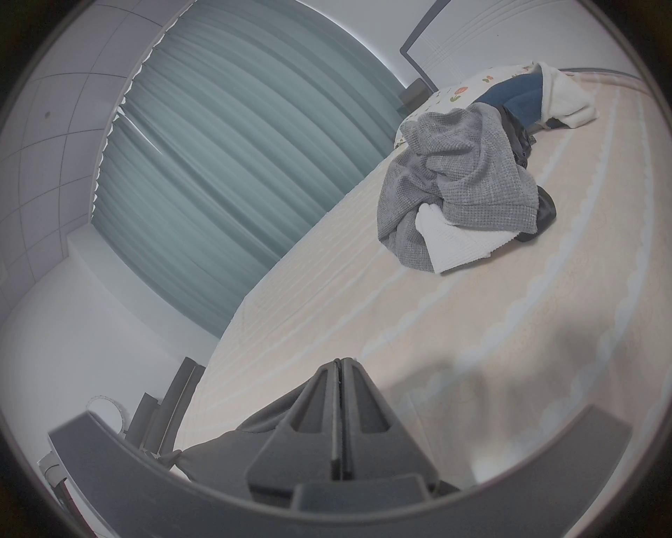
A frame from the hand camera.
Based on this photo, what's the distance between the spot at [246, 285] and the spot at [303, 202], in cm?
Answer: Approximately 103.7 centimeters.
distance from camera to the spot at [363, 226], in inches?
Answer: Around 19.0 inches.
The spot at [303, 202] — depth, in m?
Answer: Close to 1.381 meters.
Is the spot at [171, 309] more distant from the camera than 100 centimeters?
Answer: Yes
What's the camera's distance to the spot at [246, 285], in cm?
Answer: That's 175.9 centimeters.
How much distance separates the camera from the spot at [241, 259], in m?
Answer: Roughly 1.614 meters from the viewpoint.
